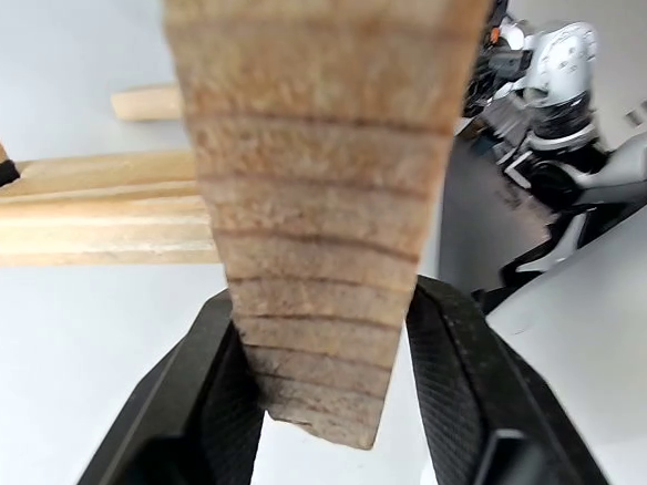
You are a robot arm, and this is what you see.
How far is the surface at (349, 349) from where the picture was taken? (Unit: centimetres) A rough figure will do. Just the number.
7
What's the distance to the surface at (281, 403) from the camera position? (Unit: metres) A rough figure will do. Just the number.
0.07
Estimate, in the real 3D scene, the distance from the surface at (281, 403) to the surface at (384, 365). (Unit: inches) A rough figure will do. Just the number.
1
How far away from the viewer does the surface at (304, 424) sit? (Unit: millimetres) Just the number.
76
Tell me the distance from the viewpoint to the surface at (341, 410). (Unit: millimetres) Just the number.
73
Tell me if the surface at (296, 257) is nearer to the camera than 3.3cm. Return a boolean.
false
